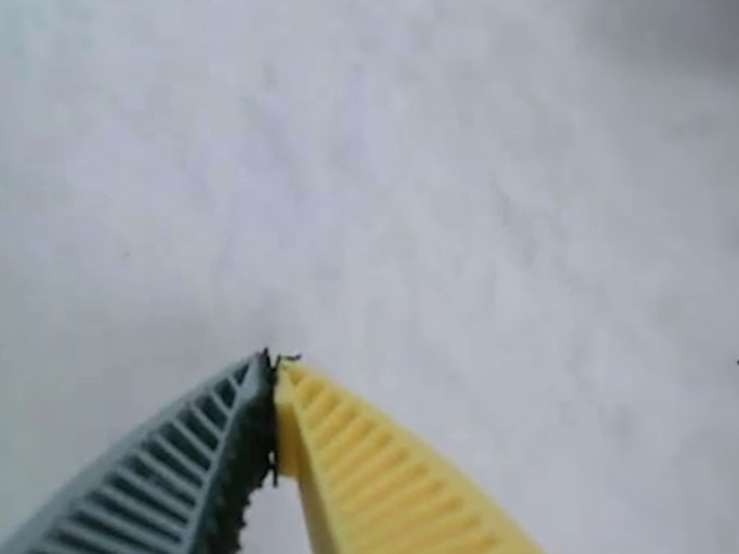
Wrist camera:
For this image, is the camera closer to the point at (68, 140) or not, when compared with the point at (691, 536)?
A) Yes B) No

B

From this vantage point, how far off is the point at (108, 4)?
A) 8 inches B) 5 inches C) 14 inches

A

what depth is the point at (230, 248) at
A) 12 inches B) 20 inches C) 7 inches

C

